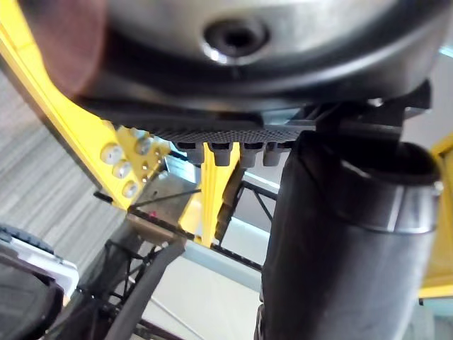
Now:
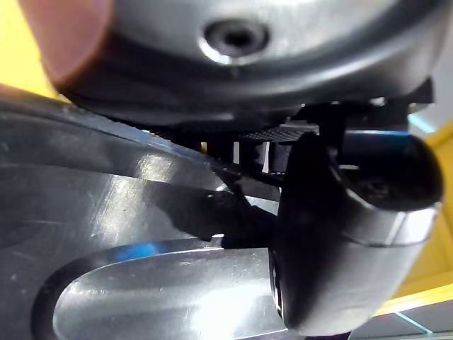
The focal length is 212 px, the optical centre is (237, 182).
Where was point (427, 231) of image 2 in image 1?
on the gripper
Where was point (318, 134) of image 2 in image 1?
on the gripper
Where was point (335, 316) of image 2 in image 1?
out of view
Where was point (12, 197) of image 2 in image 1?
out of view
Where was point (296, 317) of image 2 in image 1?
out of view
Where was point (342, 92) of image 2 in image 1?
on the gripper
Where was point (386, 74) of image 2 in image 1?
on the gripper
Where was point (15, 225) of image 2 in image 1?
out of view
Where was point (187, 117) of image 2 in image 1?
on the gripper
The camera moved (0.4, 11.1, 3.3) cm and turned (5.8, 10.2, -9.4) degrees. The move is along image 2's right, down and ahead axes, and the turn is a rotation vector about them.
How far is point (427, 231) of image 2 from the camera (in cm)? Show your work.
Match in image 1: it moves with the camera, so can't triangulate
Depth by eye ≈ 5.4 cm
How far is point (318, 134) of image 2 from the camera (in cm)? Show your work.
Match in image 1: it moves with the camera, so can't triangulate
Depth by eye ≈ 6.4 cm
